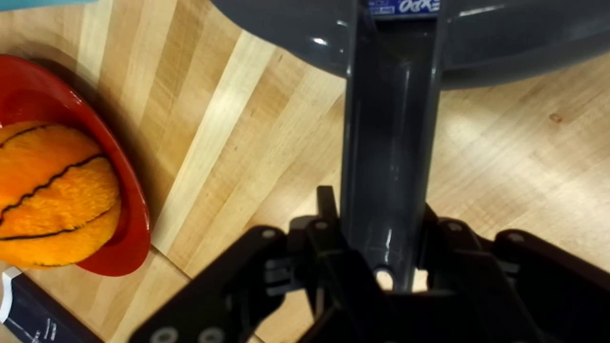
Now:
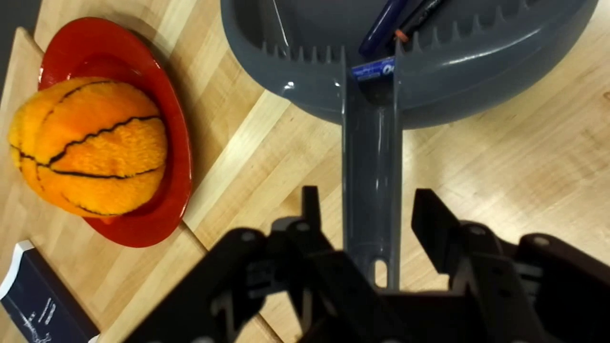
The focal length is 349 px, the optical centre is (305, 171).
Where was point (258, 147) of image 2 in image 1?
[208, 176]
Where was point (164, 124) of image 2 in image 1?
[107, 160]
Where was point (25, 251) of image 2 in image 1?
[13, 278]
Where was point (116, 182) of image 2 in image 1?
[66, 235]
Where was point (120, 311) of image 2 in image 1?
[117, 324]
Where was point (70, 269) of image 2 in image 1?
[61, 291]
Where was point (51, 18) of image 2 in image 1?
out of view
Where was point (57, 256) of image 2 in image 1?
[45, 280]
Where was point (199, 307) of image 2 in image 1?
on the gripper
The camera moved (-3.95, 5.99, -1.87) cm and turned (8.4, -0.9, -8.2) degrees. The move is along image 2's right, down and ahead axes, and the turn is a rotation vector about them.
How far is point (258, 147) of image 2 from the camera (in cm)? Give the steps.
Match in image 1: (208, 176)
Lens distortion: small
Corrected for the turn = (208, 176) rotated by (-8.4, 0.9, 8.2) degrees = (210, 214)
Shift in y = 214 − 147 = 67 px
Pixels from centre = 214 − 171 = 43 px
Depth = (focal length × move down − pixels from centre × move ahead) ÷ shift = (349 × 5.99 − 43 × (-1.87)) ÷ 67 = (2090.51 − (-80.41)) ÷ 67 = 2170.92 ÷ 67 = 32.4 cm
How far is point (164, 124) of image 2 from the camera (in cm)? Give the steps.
Match in image 1: (107, 160)
Lens distortion: small
Corrected for the turn = (107, 160) rotated by (-8.4, 0.9, 8.2) degrees = (114, 183)
Shift in y = 183 − 124 = 59 px
Pixels from centre = 183 − 171 = 12 px
Depth = (focal length × move down − pixels from centre × move ahead) ÷ shift = (349 × 5.99 − 12 × (-1.87)) ÷ 59 = (2090.51 − (-22.44)) ÷ 59 = 2112.95 ÷ 59 = 35.8 cm
